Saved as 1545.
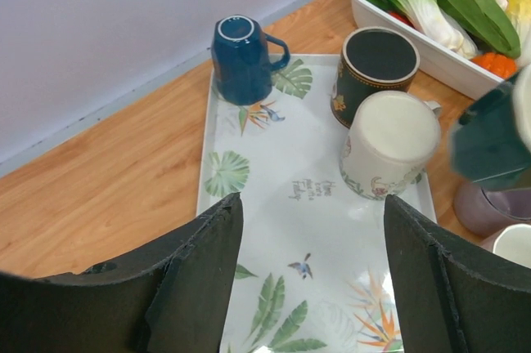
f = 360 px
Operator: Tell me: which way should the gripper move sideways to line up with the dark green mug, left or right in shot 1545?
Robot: right
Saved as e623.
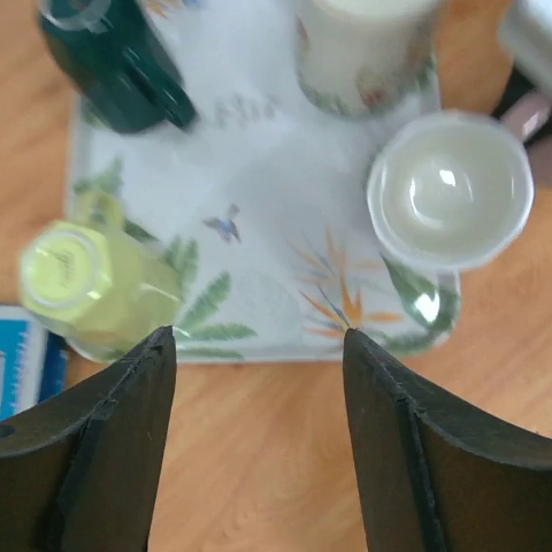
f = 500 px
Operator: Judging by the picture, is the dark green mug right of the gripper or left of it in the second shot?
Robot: left
